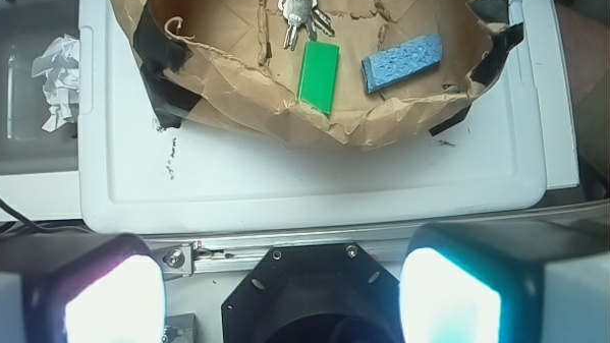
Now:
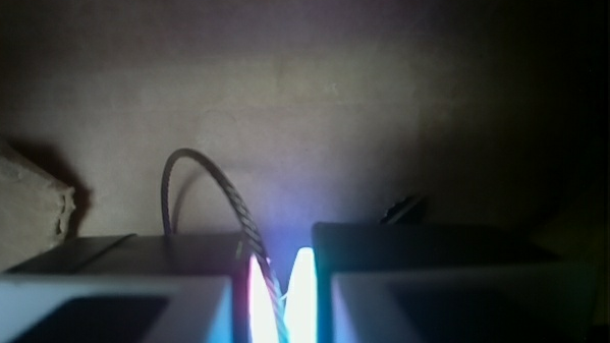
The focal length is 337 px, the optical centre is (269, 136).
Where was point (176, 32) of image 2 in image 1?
out of view
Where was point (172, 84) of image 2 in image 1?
out of view
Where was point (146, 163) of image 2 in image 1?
out of view
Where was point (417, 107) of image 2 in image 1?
out of view
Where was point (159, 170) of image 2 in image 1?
out of view
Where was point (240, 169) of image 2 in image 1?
out of view
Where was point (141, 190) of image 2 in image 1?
out of view
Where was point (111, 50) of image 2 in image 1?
out of view
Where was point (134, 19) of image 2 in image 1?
out of view
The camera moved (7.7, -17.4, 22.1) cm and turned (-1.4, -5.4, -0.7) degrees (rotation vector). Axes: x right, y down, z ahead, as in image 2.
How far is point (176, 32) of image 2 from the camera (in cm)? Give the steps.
Match in image 1: out of view, so can't triangulate
Estimated depth ~ 7.3 cm
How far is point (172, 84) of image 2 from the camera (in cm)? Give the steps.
Match in image 1: out of view, so can't triangulate
Estimated depth ~ 7.7 cm
